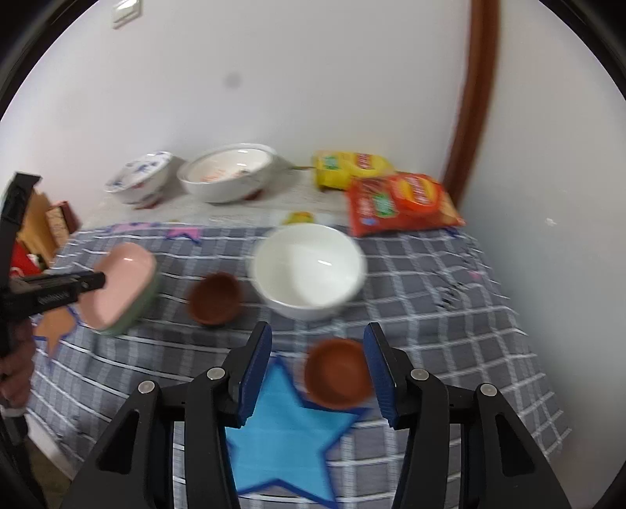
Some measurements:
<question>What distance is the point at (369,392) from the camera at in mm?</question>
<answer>About 193 millimetres.</answer>
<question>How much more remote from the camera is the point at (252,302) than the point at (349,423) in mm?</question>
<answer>The point at (252,302) sits 94 millimetres further back.</answer>
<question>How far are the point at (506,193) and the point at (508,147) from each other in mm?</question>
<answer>Roughly 102 millimetres.</answer>
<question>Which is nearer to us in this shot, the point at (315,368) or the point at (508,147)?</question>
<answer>I'd say the point at (315,368).</answer>
